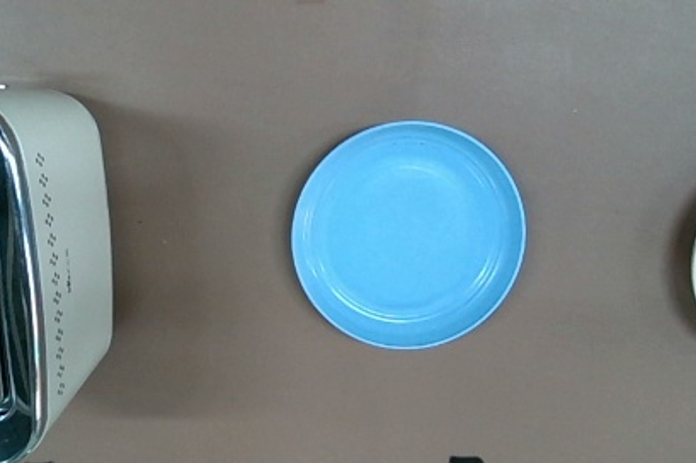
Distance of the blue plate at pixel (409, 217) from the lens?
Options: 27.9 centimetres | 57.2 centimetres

57.2 centimetres

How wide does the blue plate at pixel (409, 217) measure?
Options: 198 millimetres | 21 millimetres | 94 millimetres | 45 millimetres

198 millimetres

